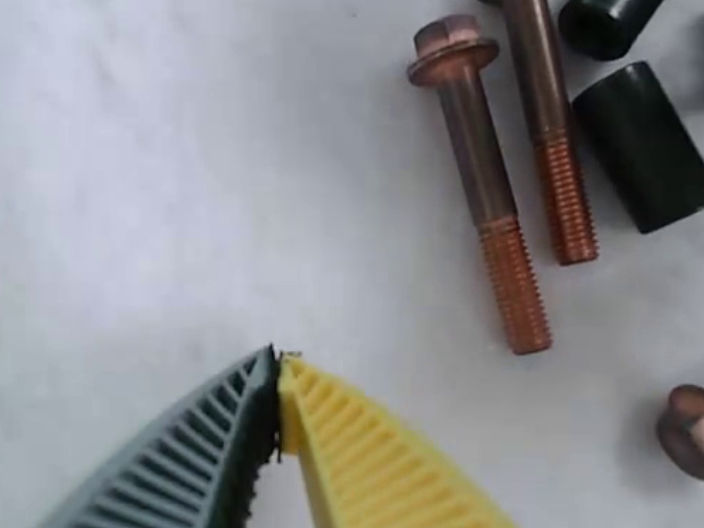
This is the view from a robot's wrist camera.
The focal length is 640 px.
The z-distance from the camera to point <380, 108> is 6.4 inches.
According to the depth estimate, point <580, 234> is 5.9 inches from the camera.
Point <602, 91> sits 5.8 inches from the camera.
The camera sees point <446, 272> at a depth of 6.1 inches.
